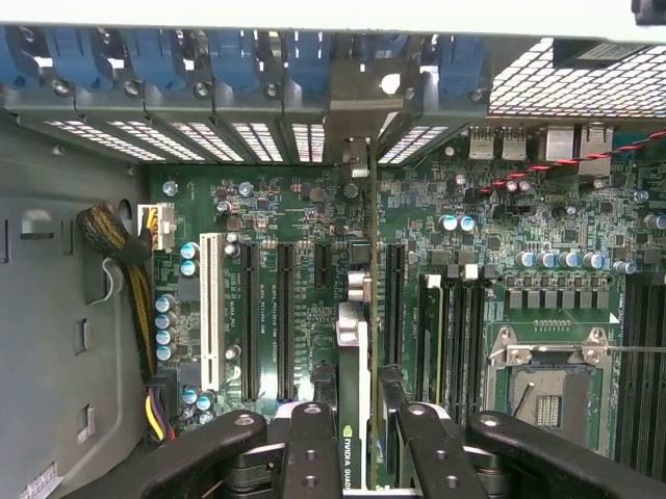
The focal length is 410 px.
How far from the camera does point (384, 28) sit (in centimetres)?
8.0

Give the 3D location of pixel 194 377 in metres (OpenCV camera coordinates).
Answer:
(-0.078, 0.070, 0.231)

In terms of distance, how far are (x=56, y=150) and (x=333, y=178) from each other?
0.428ft

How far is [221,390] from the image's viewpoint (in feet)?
0.77

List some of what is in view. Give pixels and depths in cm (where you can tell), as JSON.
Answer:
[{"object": "processor socket", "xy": [552, 385], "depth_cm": 24.1}, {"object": "gpu", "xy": [356, 343]}, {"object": "motherboard", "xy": [489, 224], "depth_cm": 23.6}]

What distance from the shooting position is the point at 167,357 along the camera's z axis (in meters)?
0.23

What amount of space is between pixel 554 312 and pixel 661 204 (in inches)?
3.54

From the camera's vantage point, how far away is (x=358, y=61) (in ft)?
0.38

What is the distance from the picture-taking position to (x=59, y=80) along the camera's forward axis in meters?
0.12

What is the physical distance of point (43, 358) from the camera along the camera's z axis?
14.9 centimetres

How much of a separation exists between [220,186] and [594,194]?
216mm

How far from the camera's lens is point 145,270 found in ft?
0.69

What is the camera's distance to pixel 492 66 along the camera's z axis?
4.91 inches

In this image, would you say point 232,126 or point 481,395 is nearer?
point 232,126

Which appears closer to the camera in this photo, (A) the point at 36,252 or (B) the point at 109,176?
(A) the point at 36,252

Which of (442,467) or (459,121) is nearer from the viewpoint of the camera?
(442,467)

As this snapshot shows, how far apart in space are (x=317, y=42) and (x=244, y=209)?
0.14m

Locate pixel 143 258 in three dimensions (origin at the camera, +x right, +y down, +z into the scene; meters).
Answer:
(-0.083, 0.002, 0.179)
